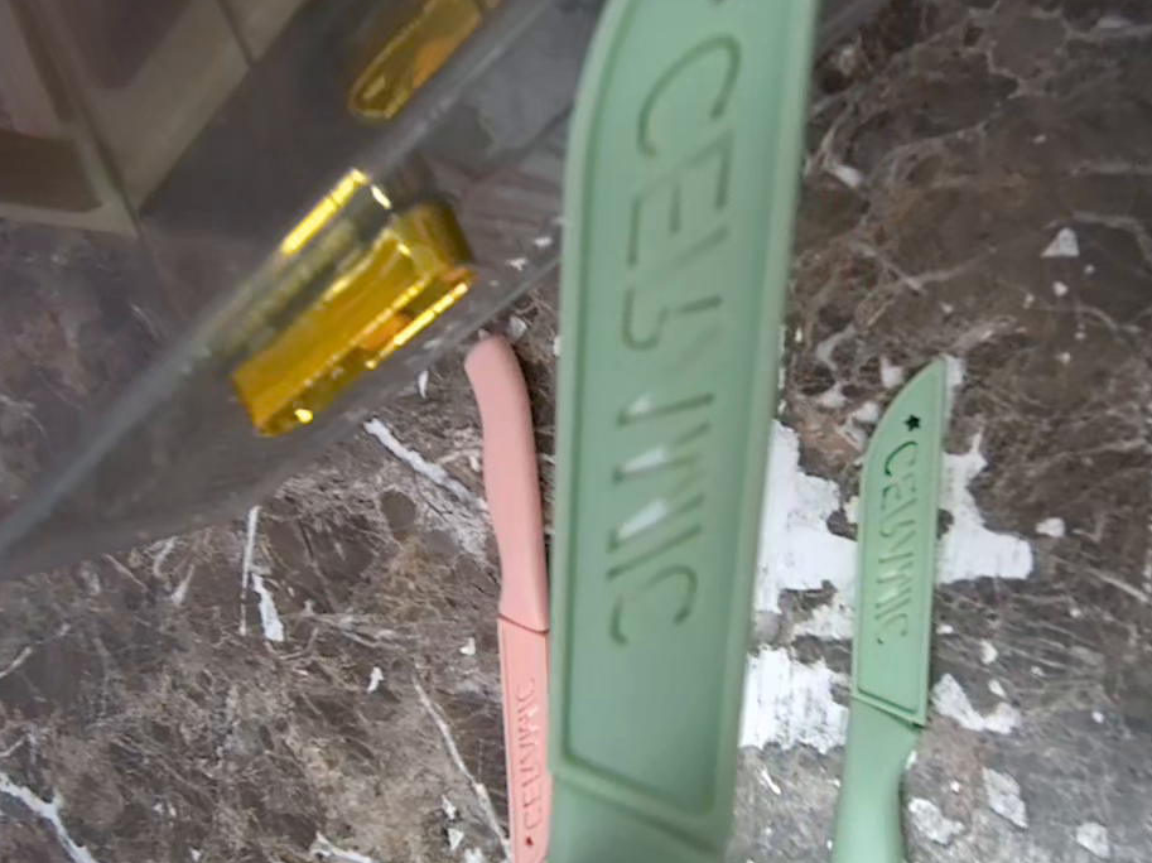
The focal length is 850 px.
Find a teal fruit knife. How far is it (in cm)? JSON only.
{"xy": [695, 75], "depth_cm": 6.2}
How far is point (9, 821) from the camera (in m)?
0.46
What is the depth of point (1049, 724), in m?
0.21
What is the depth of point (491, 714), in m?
0.29
